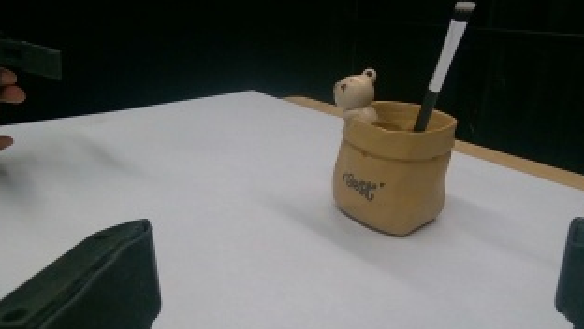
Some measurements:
need width of the small tan sack-shaped pot near column 394, row 159
Answer: Probably around 7.7 centimeters.
Quick one: the small tan sack-shaped pot near column 394, row 159 or the black pen-like stick near column 465, row 6, which is farther out from the camera?
Answer: Looks like the small tan sack-shaped pot.
